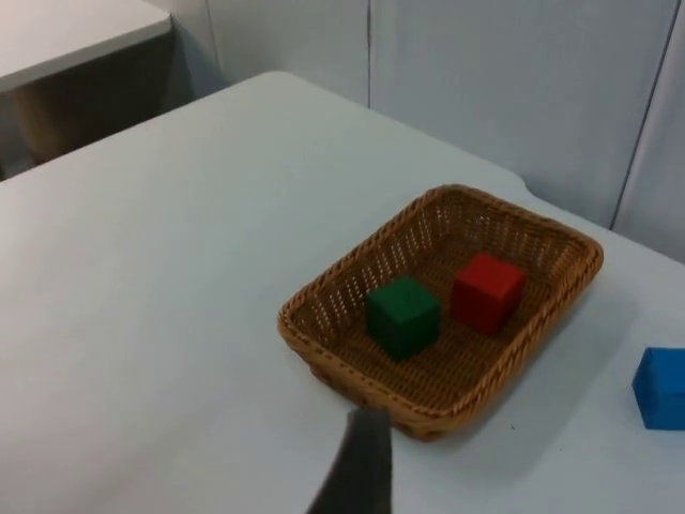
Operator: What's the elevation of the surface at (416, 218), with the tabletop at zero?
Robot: 5.7 cm
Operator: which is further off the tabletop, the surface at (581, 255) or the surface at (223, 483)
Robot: the surface at (581, 255)
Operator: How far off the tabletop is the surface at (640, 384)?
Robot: 1.9 cm
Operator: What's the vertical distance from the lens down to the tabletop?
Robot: 46.9 cm
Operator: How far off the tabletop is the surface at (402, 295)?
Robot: 6.2 cm
